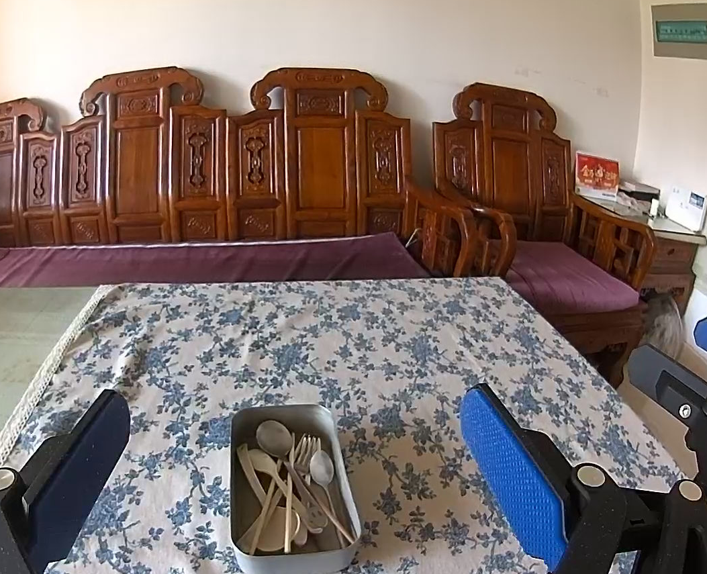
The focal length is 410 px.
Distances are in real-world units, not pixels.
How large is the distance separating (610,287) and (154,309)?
139.6cm

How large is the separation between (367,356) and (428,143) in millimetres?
1196

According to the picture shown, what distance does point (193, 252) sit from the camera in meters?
1.359

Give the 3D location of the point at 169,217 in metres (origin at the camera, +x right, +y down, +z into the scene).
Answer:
(-0.689, -0.261, 1.432)

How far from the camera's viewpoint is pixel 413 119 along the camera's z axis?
1.572m

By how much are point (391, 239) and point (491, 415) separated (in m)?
1.460

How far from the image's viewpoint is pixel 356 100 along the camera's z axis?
147.5 centimetres

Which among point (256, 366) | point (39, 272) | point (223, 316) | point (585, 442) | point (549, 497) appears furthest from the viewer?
point (39, 272)

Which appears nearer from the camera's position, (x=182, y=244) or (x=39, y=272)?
(x=39, y=272)

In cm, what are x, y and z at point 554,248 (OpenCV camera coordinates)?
(85.2, -15.2, 158.7)

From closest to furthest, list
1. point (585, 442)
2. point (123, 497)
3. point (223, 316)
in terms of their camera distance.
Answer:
point (123, 497)
point (585, 442)
point (223, 316)

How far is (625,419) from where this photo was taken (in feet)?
1.817

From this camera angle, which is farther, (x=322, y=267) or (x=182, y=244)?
(x=182, y=244)

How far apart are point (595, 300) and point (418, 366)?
2.826ft

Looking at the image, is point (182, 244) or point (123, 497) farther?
point (182, 244)

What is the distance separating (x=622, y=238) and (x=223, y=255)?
1.508 m

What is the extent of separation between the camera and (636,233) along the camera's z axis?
1.321 m

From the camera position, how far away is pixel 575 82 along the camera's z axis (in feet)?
5.237

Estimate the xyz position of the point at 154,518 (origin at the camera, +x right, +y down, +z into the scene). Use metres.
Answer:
(-0.209, 0.261, 0.366)

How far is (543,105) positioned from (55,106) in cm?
211.2

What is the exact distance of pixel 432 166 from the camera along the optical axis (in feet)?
5.339

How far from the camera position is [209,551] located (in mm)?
343

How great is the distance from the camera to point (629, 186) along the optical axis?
167.9cm
